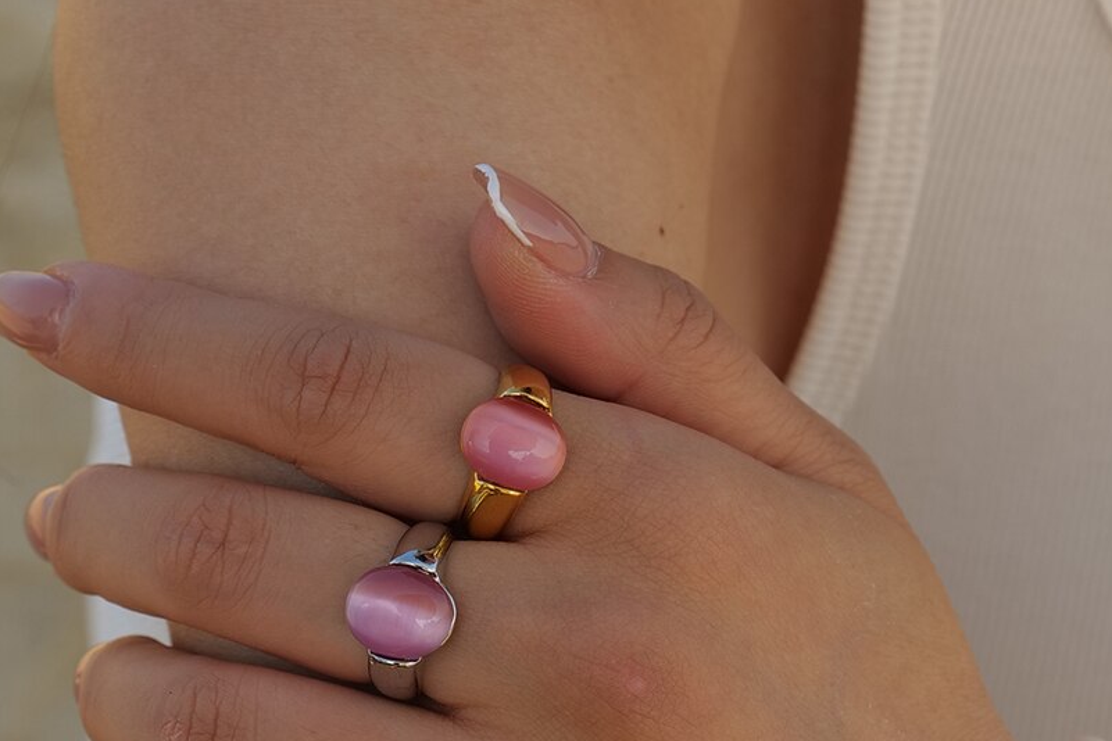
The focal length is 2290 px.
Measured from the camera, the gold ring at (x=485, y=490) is 10.3 in away.
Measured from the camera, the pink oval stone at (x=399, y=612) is 10.1 in away.
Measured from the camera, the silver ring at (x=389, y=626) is 10.1 in away.
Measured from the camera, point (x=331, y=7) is 10.9 in away.
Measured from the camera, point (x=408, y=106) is 10.9 in away.
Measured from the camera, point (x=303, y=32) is 10.9 in away.
